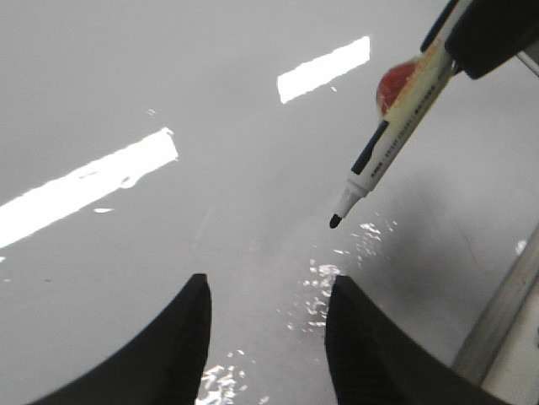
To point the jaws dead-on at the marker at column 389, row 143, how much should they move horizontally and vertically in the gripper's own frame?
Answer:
right 5.7 cm and up 2.3 cm
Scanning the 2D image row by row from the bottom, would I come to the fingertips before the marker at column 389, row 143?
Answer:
yes
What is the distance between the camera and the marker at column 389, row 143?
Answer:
approx. 19.2 cm
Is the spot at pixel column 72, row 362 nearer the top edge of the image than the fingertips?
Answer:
no
